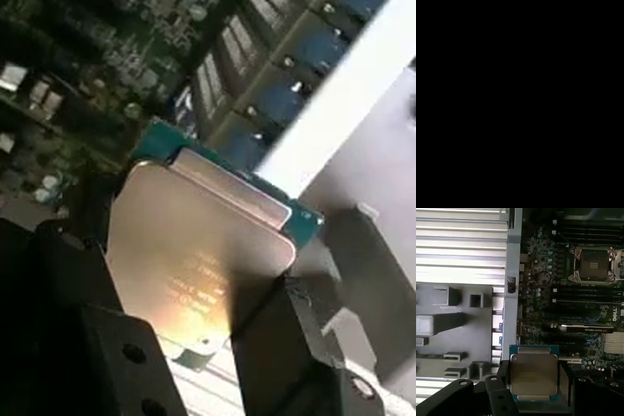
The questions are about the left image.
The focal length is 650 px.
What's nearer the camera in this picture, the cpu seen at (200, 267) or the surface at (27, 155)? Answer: cpu seen at (200, 267)
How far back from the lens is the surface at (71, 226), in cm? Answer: 12.2
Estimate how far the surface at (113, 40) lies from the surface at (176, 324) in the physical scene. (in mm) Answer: 212
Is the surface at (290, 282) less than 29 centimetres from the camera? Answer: yes
